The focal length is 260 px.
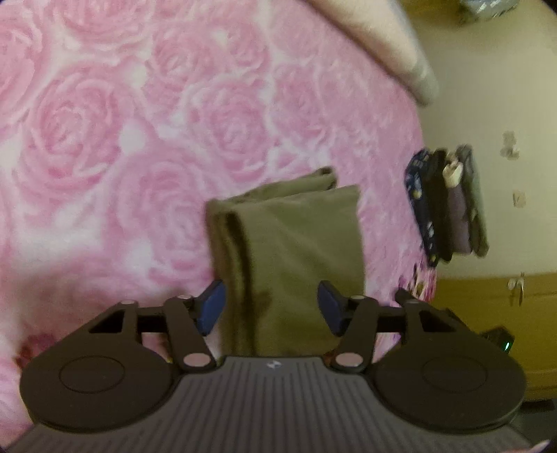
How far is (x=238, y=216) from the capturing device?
0.197 metres

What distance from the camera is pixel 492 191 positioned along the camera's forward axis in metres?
1.267

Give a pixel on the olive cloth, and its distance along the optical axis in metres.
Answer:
(292, 244), 0.224 metres

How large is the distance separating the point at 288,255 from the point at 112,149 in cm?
16.9

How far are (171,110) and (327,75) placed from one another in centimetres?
32.2

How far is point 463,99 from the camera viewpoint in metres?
1.335

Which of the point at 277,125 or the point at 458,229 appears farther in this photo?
the point at 458,229

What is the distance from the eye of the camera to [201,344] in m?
0.068

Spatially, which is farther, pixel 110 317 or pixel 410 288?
pixel 410 288

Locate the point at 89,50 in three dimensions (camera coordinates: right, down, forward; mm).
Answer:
(-163, -153, 147)

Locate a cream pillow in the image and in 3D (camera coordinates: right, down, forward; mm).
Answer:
(383, 41), at (294, -487, 526)

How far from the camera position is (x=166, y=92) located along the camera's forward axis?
0.203 m

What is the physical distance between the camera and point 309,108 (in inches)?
13.85

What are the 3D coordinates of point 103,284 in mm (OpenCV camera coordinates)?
(-122, 44, 154)

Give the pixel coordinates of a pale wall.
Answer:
(494, 104)

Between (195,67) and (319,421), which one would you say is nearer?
(319,421)

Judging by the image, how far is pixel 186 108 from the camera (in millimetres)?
217

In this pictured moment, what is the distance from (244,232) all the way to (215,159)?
0.084m

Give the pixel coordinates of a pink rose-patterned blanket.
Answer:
[122,139]

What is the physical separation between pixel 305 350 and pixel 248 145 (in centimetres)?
21.8

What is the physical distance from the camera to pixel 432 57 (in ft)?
4.708
